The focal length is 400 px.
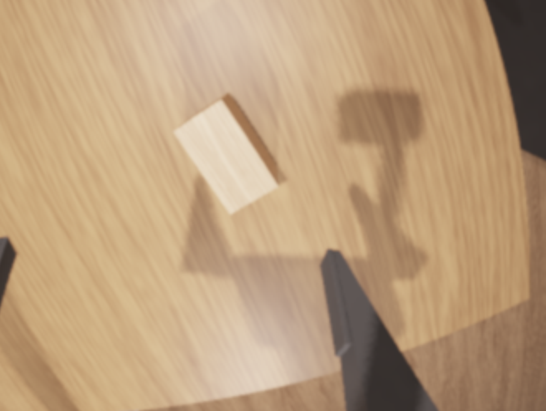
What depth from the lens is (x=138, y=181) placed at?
1.152ft

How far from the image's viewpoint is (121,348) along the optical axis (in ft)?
1.400

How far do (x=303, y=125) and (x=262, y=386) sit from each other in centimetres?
30.5

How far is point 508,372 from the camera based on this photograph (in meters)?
1.454

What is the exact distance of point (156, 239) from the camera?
0.373 m

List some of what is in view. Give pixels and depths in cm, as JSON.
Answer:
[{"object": "block", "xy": [229, 153], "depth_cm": 28.8}]

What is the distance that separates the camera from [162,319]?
408 mm

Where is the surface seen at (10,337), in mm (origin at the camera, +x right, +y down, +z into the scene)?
(-339, 181, 430)

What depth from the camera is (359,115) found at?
33.1 cm

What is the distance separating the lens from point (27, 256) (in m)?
0.382

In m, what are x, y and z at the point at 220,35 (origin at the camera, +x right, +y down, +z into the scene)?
(-0.040, -0.138, 0.306)

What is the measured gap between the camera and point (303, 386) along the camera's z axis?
1439mm
